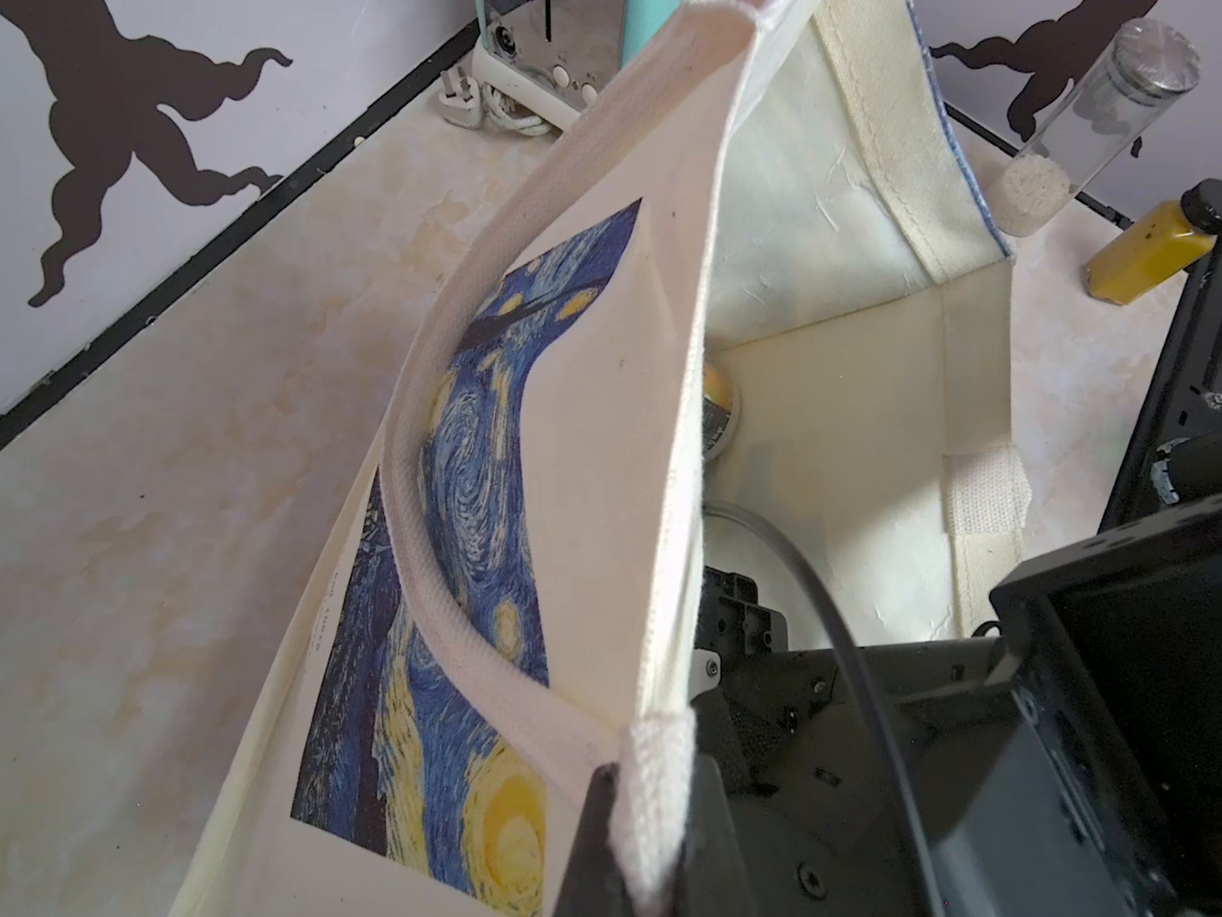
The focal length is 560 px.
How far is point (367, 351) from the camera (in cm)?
43.1
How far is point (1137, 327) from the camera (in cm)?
54.4
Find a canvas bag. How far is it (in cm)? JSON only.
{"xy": [426, 744], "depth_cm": 17.1}
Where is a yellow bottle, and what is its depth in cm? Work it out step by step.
Location: (1173, 235)
Edges: (1145, 216), (1181, 269)
Apparent size = sqrt((1181 - 1145)**2 + (269 - 216)**2) = 64 px
Physical size ~ 5.4 cm
Distance = focal length * physical size / apparent size = 560 * 5.4 / 64 = 47.2 cm
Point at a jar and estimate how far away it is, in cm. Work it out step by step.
Location: (1146, 71)
Edges: (1063, 100), (1114, 156)
Apparent size = sqrt((1114 - 1063)**2 + (156 - 100)**2) = 76 px
Physical size ~ 6.3 cm
Distance = focal length * physical size / apparent size = 560 * 6.3 / 76 = 46.4 cm
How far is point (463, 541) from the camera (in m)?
0.171
